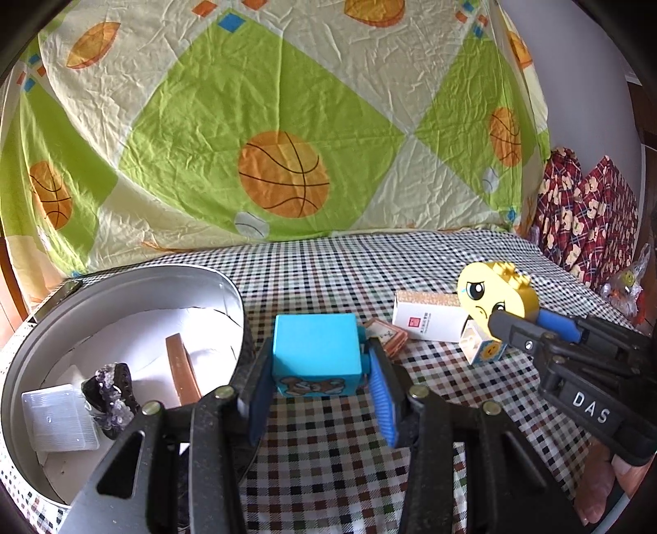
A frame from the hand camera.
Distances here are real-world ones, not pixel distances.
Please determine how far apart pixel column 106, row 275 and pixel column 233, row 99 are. 418 millimetres
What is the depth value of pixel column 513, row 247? 444 millimetres
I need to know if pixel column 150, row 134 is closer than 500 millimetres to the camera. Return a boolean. true
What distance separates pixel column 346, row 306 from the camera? 292 millimetres
